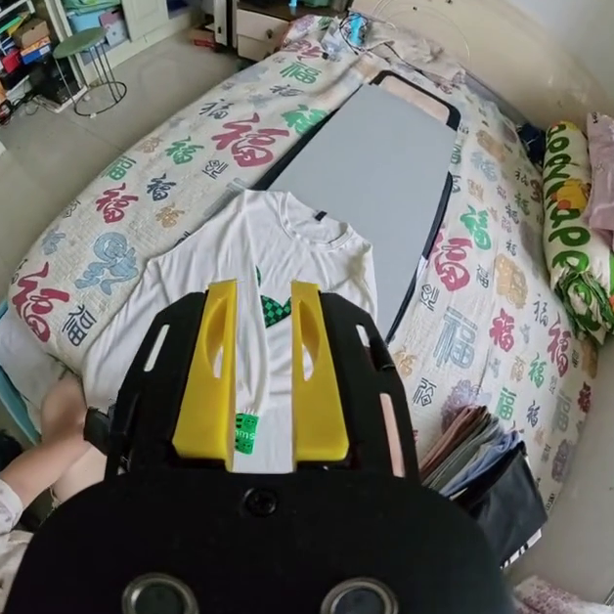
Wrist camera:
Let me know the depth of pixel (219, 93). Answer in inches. roughly 35.8 inches
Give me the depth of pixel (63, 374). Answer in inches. roughly 22.4 inches
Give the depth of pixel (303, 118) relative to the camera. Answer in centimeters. roughly 93.6 centimeters
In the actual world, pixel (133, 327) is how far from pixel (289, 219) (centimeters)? roughly 53.7 centimeters
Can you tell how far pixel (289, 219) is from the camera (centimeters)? roughly 78.2 centimeters
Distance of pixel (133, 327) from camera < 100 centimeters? yes
